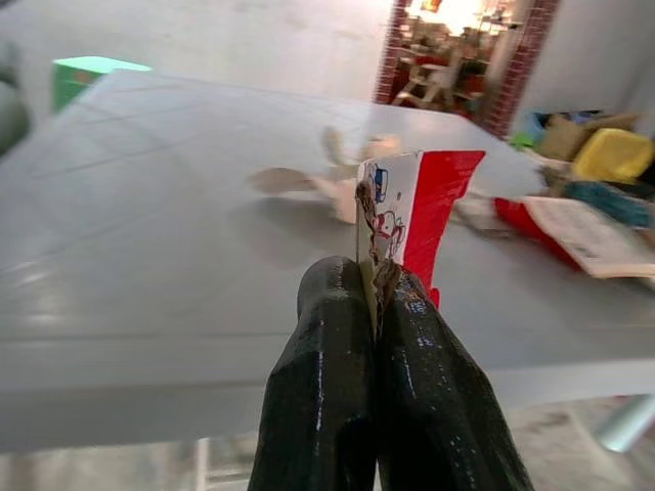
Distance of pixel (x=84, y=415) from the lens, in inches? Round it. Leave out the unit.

8

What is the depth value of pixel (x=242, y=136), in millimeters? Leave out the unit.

601

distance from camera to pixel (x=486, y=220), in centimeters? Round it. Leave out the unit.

44

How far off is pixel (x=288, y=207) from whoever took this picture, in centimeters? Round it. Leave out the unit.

40

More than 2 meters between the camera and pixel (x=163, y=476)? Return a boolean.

False

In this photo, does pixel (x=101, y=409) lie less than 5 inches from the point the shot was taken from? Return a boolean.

False

